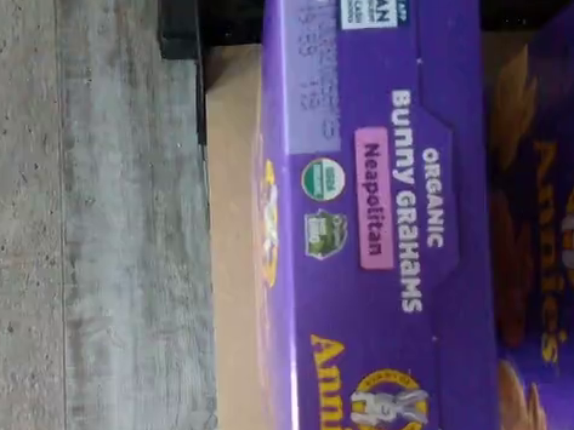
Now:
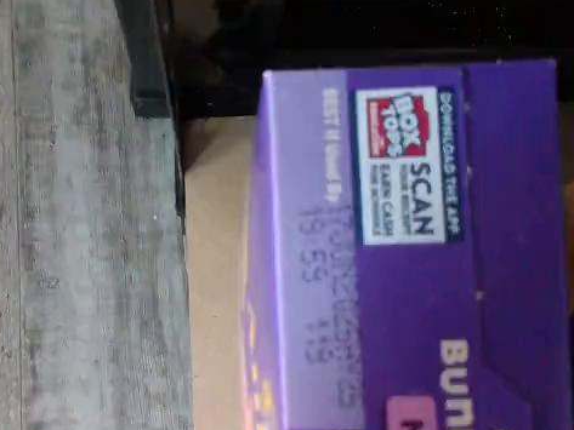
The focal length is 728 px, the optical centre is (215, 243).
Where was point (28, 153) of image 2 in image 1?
[68, 89]
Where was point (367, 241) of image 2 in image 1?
[344, 27]
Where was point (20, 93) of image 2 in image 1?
[61, 38]
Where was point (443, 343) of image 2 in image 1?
[394, 92]
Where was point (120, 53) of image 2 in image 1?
[148, 3]
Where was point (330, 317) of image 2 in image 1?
[318, 79]
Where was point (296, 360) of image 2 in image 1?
[295, 106]
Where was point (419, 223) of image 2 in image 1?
[379, 14]
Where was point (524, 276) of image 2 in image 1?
[449, 50]
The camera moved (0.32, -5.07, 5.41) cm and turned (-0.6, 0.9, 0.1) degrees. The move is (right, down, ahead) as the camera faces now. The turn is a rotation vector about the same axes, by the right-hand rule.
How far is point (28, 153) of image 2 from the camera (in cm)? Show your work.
In image 1: (68, 89)
Lens distortion: small
With the camera's turn undone = (68, 89) rotated by (0.6, -0.9, -0.1) degrees = (55, 81)
Parallax in y = 81 − 153 = -72 px
Pixels from centre = 81 − 243 = -162 px
Depth = (focal length × move down − pixels from centre × move ahead) / parallax = (728 × (-5.07) − (-162) × 5.41) / (-72) = (-3690.96 − (-876.42)) / (-72) = -2814.54 / (-72) = 39.1 cm
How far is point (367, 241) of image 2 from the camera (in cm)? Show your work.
In image 1: (344, 27)
Lens distortion: small
With the camera's turn undone = (344, 27) rotated by (0.6, -0.9, -0.1) degrees = (332, 19)
Parallax in y = 19 − 241 = -222 px
Pixels from centre = 19 − 243 = -224 px
Depth = (focal length × move down − pixels from centre × move ahead) / parallax = (728 × (-5.07) − (-224) × 5.41) / (-222) = (-3690.96 − (-1211.84)) / (-222) = -2479.12 / (-222) = 11.2 cm
